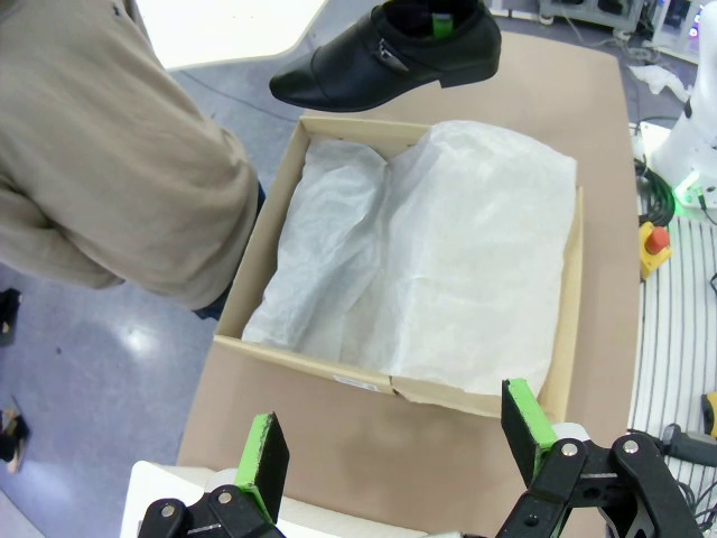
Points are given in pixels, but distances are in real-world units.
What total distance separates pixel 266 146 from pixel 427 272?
1.653m

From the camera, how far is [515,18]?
193.0 centimetres

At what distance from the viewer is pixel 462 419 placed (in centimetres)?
47.4

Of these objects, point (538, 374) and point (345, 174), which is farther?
point (345, 174)

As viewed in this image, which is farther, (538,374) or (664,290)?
(664,290)

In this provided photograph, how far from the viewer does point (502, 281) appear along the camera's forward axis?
1.341ft

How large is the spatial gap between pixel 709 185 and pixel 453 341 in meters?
0.655

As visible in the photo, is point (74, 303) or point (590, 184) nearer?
point (590, 184)

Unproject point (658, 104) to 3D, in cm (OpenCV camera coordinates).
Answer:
(156.6, -99.6, 161.4)

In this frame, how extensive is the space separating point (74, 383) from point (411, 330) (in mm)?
1903

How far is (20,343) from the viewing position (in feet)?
5.581

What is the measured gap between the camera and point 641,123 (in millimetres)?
716

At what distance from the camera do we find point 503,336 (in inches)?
15.49

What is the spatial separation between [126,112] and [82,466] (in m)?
1.778

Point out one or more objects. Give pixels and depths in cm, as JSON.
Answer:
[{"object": "shoe", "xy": [393, 50], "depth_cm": 32.2}, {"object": "box", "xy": [254, 263], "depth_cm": 49.9}]

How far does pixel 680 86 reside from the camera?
1.589 m

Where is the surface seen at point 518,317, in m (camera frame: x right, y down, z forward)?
(0.156, 0.028, 0.398)

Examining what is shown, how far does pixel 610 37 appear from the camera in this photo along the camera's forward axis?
180.4 cm
